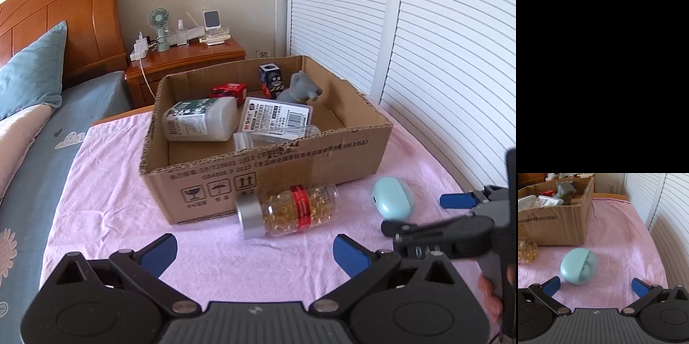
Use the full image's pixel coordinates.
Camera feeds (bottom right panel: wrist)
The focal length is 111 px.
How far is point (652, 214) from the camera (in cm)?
49.1
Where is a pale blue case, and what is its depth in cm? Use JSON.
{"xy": [578, 266], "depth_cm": 14.0}
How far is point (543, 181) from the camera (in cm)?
80.6
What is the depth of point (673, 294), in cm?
6.5
